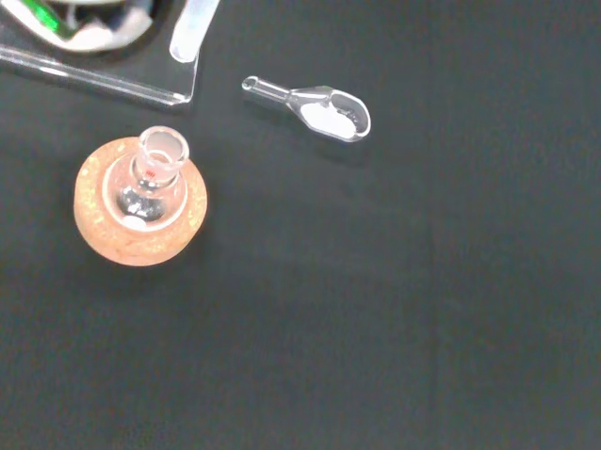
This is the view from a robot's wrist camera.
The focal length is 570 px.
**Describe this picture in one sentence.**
A small glass flask sits in a cork ring on a dark surface, near a glass scoop-like piece holding something white and part of a clear tray at the top left.

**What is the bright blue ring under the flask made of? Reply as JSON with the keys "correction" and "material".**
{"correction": "The ring is tan or orange-brown, not bright blue.", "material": "It looks like cork."}

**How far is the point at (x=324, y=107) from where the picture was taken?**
45.6 cm

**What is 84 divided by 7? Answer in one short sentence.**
84 divided by 7 is 12.

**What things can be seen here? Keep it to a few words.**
Glass flask, cork ring, glass scoop-like piece with white contents, part of a clear tray

